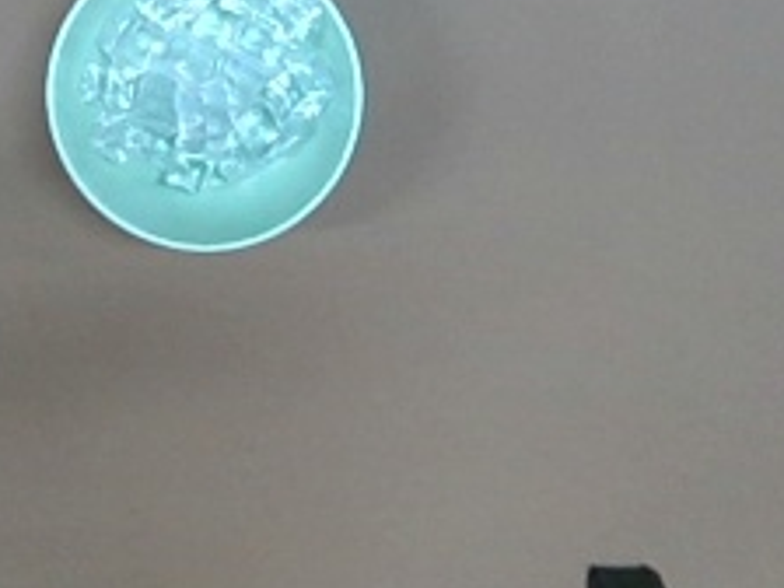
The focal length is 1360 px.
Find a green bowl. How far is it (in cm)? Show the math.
Position in the image: (225, 218)
Opposite edges: (47, 94), (362, 94)
Apparent span = 362 − 47 = 315 px
Actual span ≈ 13.5 cm
Depth = focal length × actual span / apparent span = 1360 × 13.5 / 315 = 58.3 cm
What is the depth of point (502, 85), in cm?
62.5
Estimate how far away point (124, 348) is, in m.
0.645
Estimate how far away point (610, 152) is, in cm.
62.9
